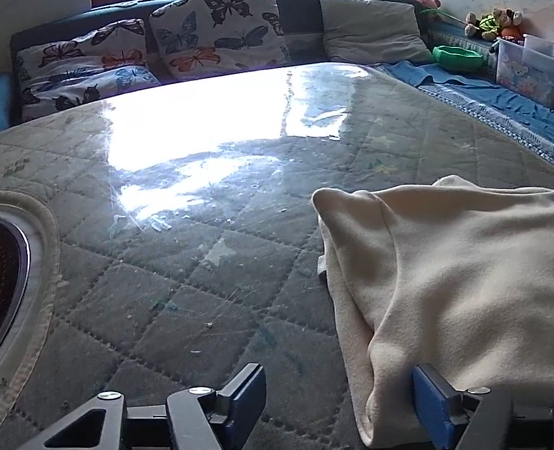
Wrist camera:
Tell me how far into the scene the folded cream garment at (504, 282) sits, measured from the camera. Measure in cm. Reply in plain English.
It's about 18.5 cm away.
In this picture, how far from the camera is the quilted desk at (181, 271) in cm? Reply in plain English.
I'd say 23.4 cm.
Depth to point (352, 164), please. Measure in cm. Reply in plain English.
Around 34.5 cm.
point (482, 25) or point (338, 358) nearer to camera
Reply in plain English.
That would be point (338, 358).
